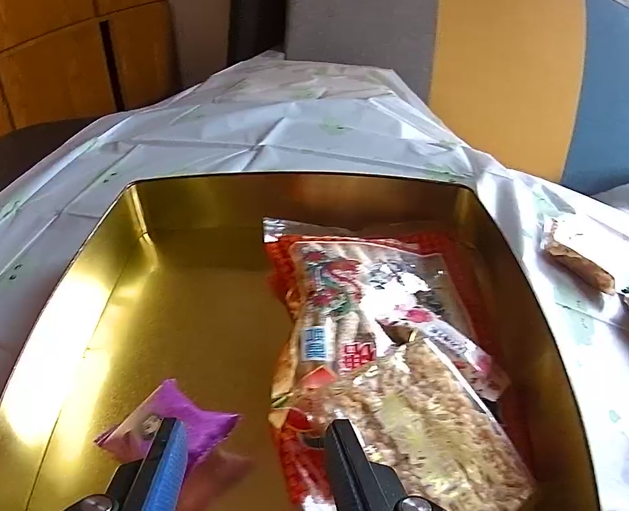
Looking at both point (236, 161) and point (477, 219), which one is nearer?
point (477, 219)

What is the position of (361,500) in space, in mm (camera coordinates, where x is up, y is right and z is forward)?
(-52, 12, 76)

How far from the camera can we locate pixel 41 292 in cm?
27.0

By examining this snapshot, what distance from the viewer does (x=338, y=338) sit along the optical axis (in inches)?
8.38

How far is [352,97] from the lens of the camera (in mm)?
611

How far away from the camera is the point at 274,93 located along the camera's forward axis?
0.633m

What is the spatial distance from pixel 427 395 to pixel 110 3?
1239 mm

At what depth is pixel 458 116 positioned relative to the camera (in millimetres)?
911

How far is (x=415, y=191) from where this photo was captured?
306 millimetres

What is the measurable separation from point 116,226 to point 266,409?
0.175m

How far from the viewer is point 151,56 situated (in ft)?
3.746

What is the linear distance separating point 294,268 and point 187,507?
0.158 meters

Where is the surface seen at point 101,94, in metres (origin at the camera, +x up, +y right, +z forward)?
(0.483, -0.573, 0.972)

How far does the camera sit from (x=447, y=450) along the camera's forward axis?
15.6 cm

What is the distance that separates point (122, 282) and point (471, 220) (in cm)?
26.7

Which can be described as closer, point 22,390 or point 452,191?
point 22,390

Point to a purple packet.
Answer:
(191, 422)

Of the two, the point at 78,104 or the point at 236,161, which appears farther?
the point at 78,104

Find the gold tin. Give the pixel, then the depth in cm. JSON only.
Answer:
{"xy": [191, 284], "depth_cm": 27.4}
